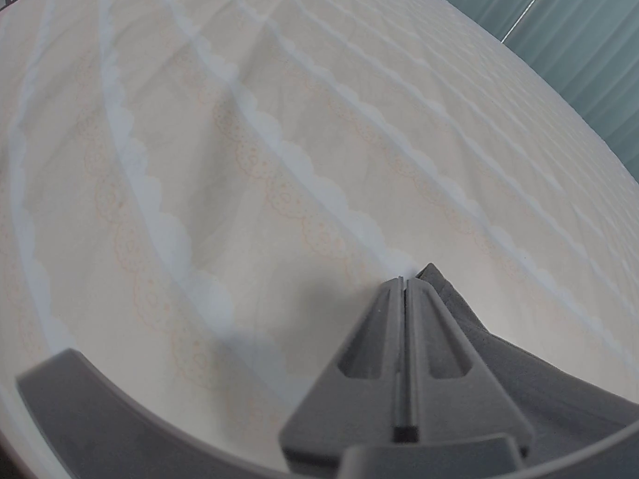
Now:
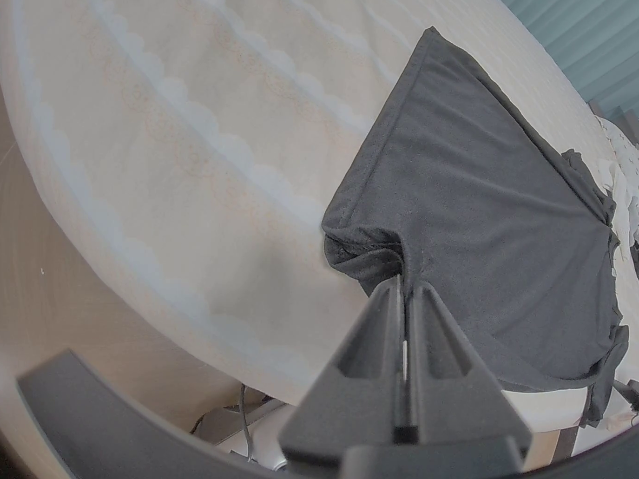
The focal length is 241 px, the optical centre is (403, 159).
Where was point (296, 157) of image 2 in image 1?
out of view
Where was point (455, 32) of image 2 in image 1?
[506, 242]
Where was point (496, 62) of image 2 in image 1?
[579, 265]
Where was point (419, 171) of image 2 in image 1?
out of view
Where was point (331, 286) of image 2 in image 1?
out of view
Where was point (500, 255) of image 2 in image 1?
out of view
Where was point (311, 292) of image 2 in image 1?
out of view
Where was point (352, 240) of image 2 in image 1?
out of view
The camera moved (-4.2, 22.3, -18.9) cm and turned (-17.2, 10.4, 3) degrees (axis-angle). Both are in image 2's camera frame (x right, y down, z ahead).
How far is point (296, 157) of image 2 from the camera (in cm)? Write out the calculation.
In image 1: out of view, so can't triangulate
Depth by eye ≈ 14.1 cm
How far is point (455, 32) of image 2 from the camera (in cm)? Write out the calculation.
In image 1: (506, 242)
Lens distortion: too large to triangulate
Depth by eye ≈ 38.1 cm
